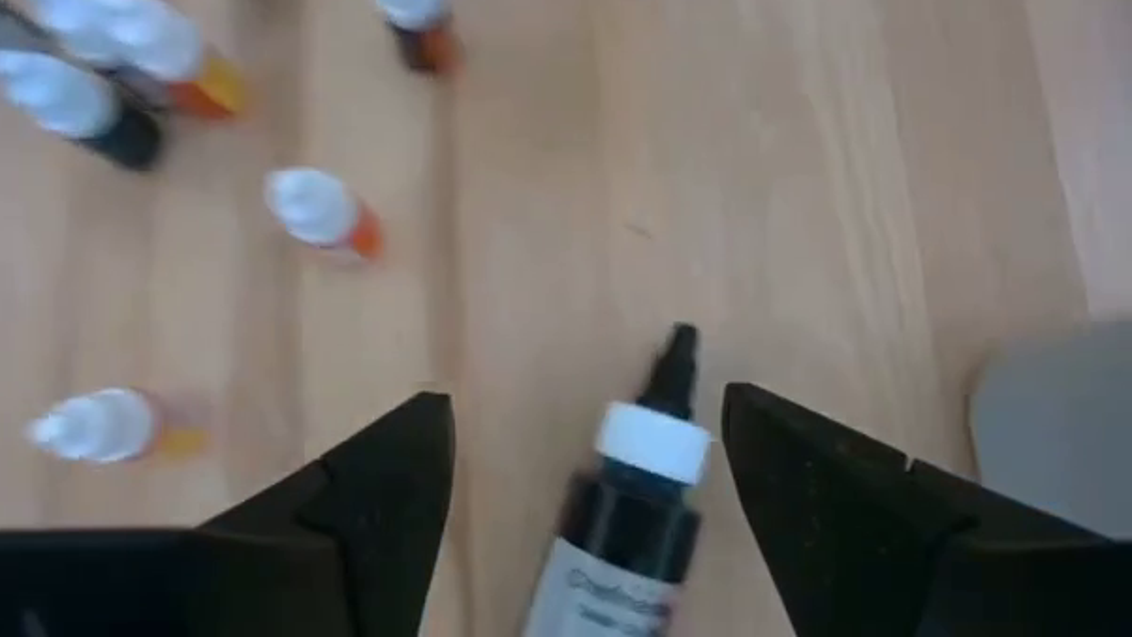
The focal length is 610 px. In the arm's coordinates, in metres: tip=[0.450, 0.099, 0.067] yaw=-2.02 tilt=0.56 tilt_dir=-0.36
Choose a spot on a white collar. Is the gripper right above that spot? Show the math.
White collar: pixel (655, 444)
Where the gripper would land: (583, 413)
Error right in the image ≈ 0.018 m
Error up in the image ≈ -0.009 m
Image right, in the arm's axes = (cos(yaw), sin(yaw)) = (cos(-2.02), sin(-2.02)) = (-0.434, -0.901)
Image up, in the arm's axes = (-sin(yaw), cos(yaw)) = (0.901, -0.434)
Move = error right × image right + error up × image up = 0.018 × (-0.434, -0.901) + (-0.009) × (0.901, -0.434) = (-0.016, -0.012) m
Goal = tip + move = (0.450, 0.099) + (-0.016, -0.012) = (0.434, 0.087) m
Length of the move = √((-0.016)² + (-0.012)²) = 0.02000 m
Lined up (within 0.02 m)? 0.02000 ≥ 0.02, so no
